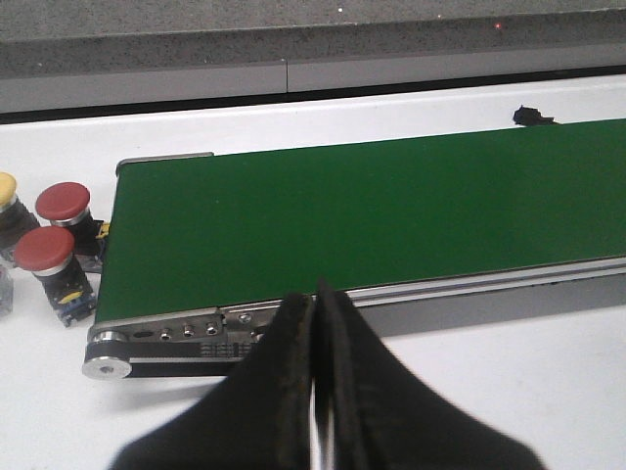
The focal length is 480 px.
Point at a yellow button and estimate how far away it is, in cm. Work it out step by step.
Location: (7, 181)
Edges: (8, 173), (8, 202)
Span in pixels = 202 - 173 = 29 px
True span ~ 2.4 cm
Distance from the camera = focal length * true span / span in pixels = 480 * 2.4 / 29 = 39.7 cm
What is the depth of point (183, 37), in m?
0.500
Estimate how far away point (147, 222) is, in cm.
35.7
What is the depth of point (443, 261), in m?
0.336
